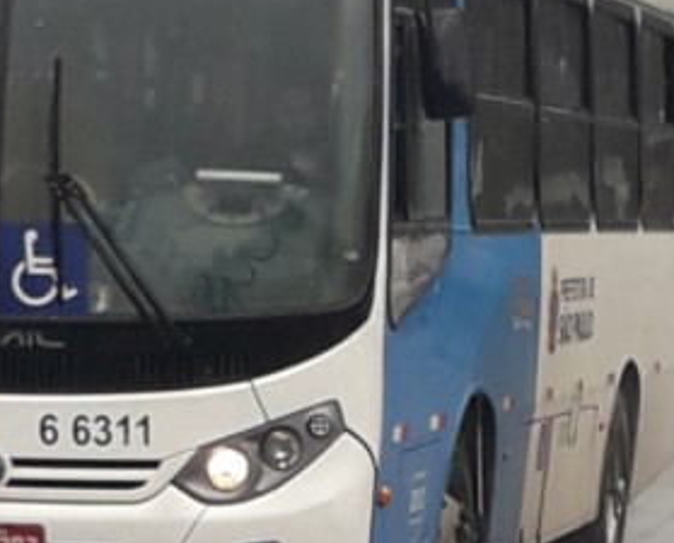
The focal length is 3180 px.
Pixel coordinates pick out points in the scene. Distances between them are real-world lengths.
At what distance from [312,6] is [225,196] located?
0.75 meters

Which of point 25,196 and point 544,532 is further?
point 544,532

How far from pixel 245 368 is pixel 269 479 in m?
0.38

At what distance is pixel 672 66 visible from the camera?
18.1 m

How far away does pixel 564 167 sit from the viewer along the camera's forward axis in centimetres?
1457

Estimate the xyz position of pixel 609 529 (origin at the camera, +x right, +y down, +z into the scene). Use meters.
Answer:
(1.45, 1.37, 16.97)

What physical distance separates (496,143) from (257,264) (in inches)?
107

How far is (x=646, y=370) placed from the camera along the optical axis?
17570mm

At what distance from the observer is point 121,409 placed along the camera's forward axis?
10414mm

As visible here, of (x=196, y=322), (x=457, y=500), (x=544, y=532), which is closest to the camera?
(x=196, y=322)

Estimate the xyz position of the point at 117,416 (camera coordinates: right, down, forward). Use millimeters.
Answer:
(-721, 475, 10421)

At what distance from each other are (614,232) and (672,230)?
2327 millimetres

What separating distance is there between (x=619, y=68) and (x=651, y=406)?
2.52 metres

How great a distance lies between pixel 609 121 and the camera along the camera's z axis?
1583 cm

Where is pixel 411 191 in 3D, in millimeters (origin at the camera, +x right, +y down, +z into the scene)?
(263, -281, 11259)

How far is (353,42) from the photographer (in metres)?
10.8

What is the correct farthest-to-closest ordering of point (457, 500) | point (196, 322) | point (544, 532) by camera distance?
1. point (544, 532)
2. point (457, 500)
3. point (196, 322)

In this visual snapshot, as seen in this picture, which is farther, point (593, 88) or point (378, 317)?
point (593, 88)

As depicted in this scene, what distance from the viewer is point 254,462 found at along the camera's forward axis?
10526 mm

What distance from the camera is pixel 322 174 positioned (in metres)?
10.7

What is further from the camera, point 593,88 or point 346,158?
point 593,88

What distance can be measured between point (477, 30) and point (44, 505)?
10.8 feet

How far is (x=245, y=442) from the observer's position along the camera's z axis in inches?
414
